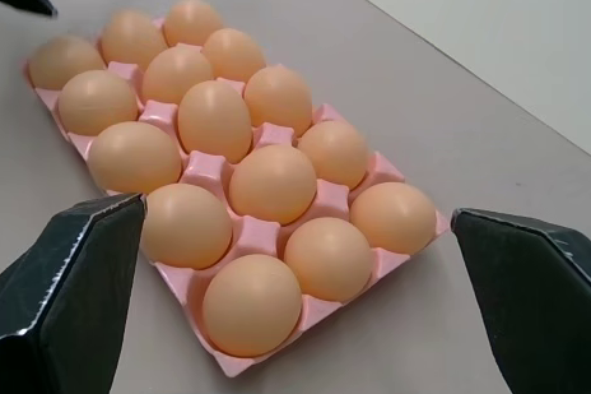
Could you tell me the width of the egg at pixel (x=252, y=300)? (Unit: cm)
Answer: about 4.0cm
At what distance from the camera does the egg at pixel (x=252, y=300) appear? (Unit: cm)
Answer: about 19.8cm
